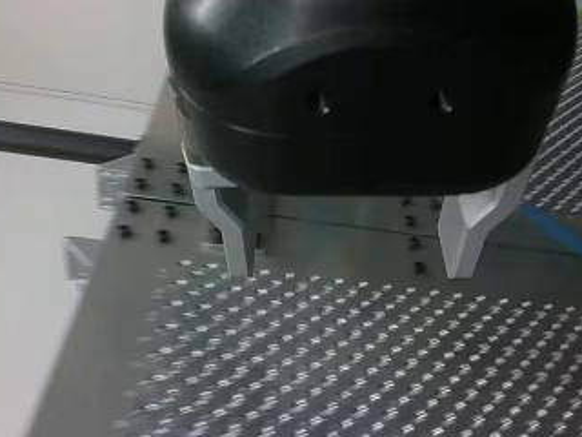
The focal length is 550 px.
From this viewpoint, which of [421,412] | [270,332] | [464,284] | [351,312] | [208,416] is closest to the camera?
[208,416]

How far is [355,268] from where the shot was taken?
44.8cm

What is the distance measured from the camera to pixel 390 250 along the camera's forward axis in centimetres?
47.2

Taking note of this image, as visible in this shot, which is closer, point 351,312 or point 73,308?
point 73,308

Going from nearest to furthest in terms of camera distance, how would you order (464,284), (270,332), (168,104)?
(270,332) < (464,284) < (168,104)

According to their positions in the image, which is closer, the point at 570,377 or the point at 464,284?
the point at 570,377

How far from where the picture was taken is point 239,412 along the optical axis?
13.25 inches

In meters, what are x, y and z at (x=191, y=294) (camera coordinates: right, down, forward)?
(-0.072, 0.055, 0.402)

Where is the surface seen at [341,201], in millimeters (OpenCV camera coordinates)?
(46, -16, 510)

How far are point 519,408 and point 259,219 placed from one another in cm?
24.6

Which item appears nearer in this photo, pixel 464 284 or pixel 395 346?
pixel 395 346

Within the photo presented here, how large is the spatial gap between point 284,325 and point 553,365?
0.205 m

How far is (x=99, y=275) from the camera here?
15.75 inches

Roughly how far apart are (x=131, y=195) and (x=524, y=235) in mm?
360

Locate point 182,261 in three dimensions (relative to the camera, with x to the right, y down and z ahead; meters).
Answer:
(-0.082, 0.033, 0.423)

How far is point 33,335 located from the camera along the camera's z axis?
370 millimetres

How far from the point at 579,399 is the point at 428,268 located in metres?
0.147

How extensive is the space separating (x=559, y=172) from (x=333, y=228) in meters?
0.305

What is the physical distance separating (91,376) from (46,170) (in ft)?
0.837

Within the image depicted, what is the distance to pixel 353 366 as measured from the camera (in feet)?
1.233

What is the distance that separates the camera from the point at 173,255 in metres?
0.426

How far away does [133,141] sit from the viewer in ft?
1.882

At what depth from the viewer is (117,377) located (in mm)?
341
